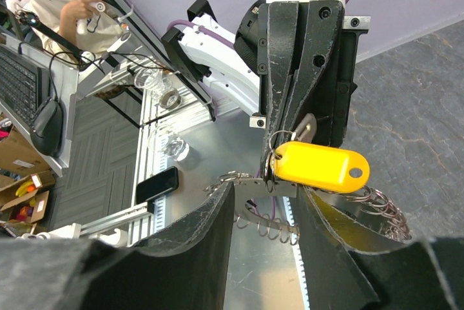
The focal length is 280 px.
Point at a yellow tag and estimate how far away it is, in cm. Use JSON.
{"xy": [319, 166], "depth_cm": 13.3}
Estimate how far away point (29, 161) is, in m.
2.399
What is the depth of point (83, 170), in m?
2.365
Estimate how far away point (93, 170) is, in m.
2.319
